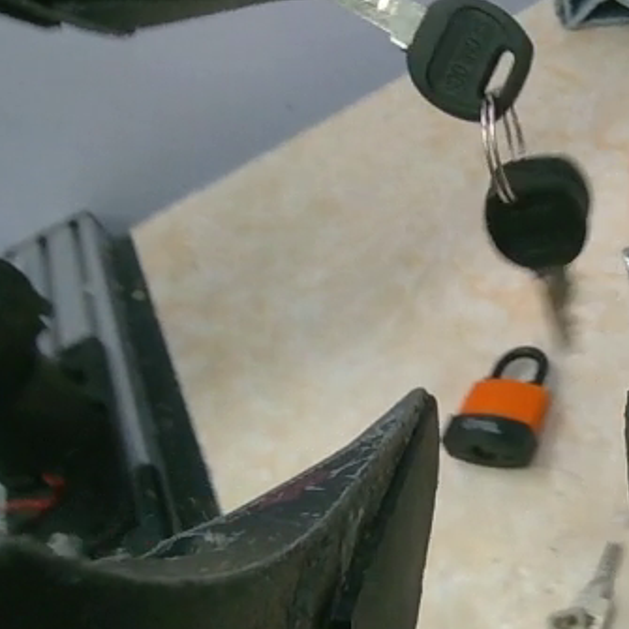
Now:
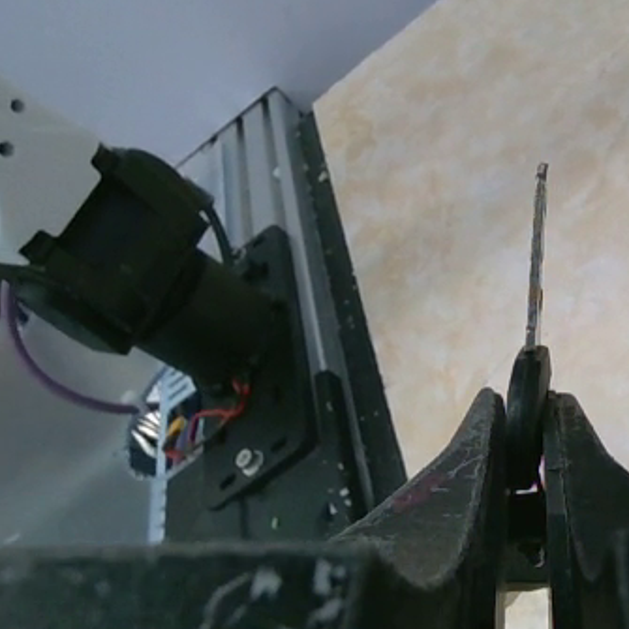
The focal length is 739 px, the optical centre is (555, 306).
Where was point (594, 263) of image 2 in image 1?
[402, 370]
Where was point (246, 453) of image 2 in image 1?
[59, 536]
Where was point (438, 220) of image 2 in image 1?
[263, 336]
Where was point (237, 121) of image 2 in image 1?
[41, 240]
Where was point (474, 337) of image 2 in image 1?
[297, 429]
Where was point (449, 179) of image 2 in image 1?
[274, 302]
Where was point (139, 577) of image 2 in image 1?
on the gripper
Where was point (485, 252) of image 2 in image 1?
[308, 362]
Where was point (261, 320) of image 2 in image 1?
[82, 417]
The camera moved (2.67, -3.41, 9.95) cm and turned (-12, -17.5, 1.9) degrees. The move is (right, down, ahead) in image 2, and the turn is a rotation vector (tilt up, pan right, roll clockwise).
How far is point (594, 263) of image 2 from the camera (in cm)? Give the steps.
Match in image 1: (402, 370)
Lens distortion: small
With the camera's turn undone = (402, 370) rotated by (12, 17.5, -1.9) degrees = (630, 215)
Parallax in y = 215 - 263 = -48 px
Pixels from centre = 215 - 306 = -91 px
Depth = (focal length * move down - pixels from centre * move ahead) / parallax = (739 * (-3.41) - (-91) * 9.95) / (-48) = (-2519.99 - (-905.45)) / (-48) = -1614.54 / (-48) = 33.6 cm
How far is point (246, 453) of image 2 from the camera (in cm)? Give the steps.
Match in image 1: (59, 536)
Lens distortion: too large to triangulate
Estimated depth ~ 37.9 cm
